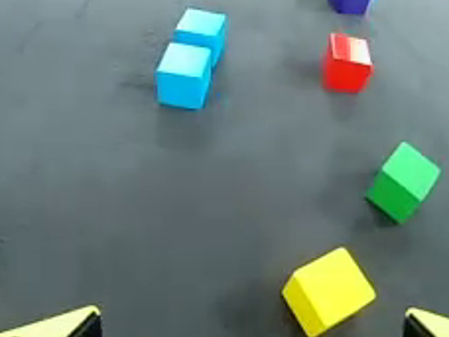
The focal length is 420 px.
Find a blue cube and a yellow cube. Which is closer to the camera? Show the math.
Blue cube: at (182, 75), depth: about 25.4 cm
Yellow cube: at (325, 292), depth: about 18.2 cm
Compare the depths: 18.2 < 25.4
Answer: yellow cube
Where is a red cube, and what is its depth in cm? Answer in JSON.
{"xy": [347, 62], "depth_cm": 28.3}
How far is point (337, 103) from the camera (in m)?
0.30
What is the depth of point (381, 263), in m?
0.23
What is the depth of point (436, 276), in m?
0.22
